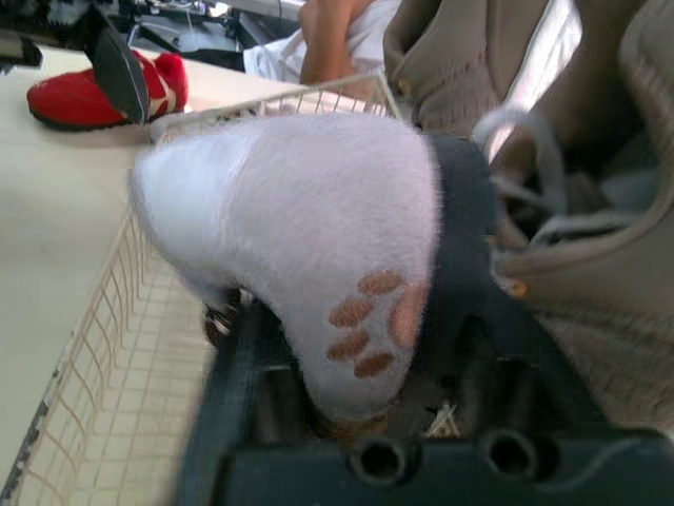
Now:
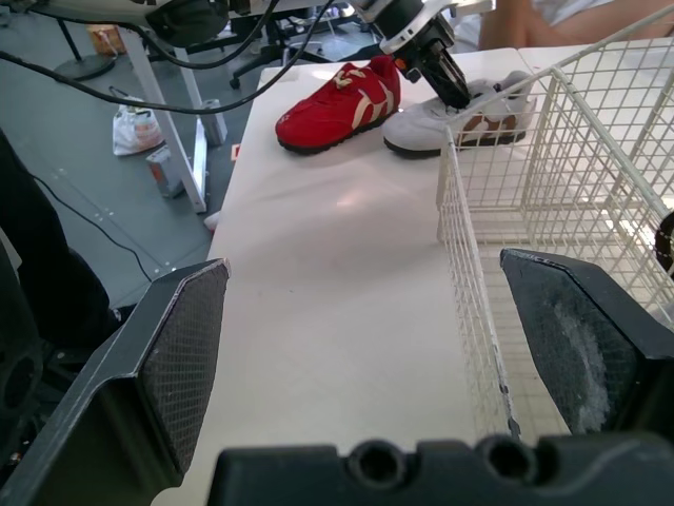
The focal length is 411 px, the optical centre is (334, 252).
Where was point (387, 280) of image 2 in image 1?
[94, 273]
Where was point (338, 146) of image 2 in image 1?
[105, 130]
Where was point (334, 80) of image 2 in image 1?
hidden
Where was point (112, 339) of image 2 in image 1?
on the gripper
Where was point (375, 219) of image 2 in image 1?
[110, 211]
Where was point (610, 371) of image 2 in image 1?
on the gripper
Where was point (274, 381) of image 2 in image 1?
out of view
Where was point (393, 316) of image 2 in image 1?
[85, 309]
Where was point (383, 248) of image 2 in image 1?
[106, 240]
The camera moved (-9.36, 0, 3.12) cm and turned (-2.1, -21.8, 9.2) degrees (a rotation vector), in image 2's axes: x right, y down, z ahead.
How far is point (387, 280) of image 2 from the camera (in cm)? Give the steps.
Same point in image 1: (94, 273)
Lens distortion: small
Without the rotation = (94, 273) rotated by (2.1, 21.8, -9.2) degrees = (277, 278)
Disparity in x = 277 - 387 = -110 px
Pixels from centre = 277 - 334 = -57 px
Depth = (focal length × move right - pixels from centre × move ahead) / disparity = (411 × (-9.36) - (-57) × 3.12) / (-110) = (-3846.96 - (-177.84)) / (-110) = -3669.12 / (-110) = 33.4 cm
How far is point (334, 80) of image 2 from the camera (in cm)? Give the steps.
Same point in image 1: hidden, so can't triangulate
Depth by eye ≈ 46.7 cm
